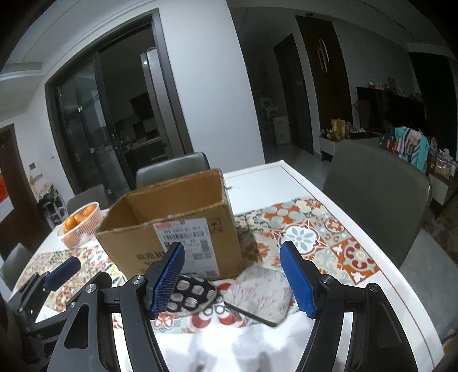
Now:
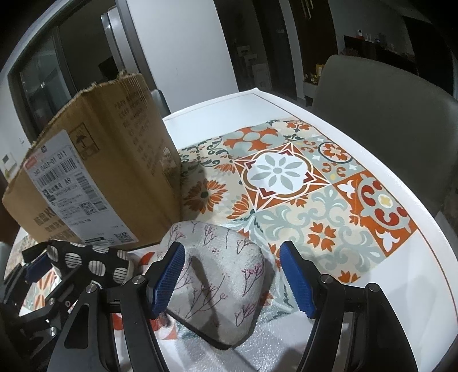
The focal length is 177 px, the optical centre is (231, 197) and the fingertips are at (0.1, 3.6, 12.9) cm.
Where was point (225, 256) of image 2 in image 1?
[274, 282]
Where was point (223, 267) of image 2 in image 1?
[273, 287]
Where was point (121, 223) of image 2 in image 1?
[215, 266]
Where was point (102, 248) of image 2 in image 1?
[200, 279]
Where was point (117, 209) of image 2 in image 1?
[217, 259]
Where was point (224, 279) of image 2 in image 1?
[274, 293]
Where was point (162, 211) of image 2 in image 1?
[241, 261]
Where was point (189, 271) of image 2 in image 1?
[256, 290]
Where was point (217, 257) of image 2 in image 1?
[270, 283]
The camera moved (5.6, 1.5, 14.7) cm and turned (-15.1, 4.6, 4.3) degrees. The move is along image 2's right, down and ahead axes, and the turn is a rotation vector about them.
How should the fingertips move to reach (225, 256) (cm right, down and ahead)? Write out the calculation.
In image 1: (274, 282)
Lens distortion: too large to triangulate
Depth ≈ 12.0 cm
Right of the camera ≈ -0.4 cm
Down from the camera ≈ 4.2 cm
From the fingertips = (right, down, depth) − fingertips = (-0.4, 4.2, 12.0) − (0.1, 3.6, 12.9) = (-0.5, 0.6, -0.9) cm
Between the fingers? yes
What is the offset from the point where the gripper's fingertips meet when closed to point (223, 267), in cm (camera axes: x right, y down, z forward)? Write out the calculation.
In image 1: (273, 287)
Lens distortion: too large to triangulate
Depth ≈ 11.6 cm
Right of the camera ≈ -0.6 cm
Down from the camera ≈ 4.9 cm
From the fingertips = (right, down, depth) − fingertips = (-0.6, 4.9, 11.6) − (0.1, 3.6, 12.9) = (-0.7, 1.3, -1.3) cm
Between the fingers? yes
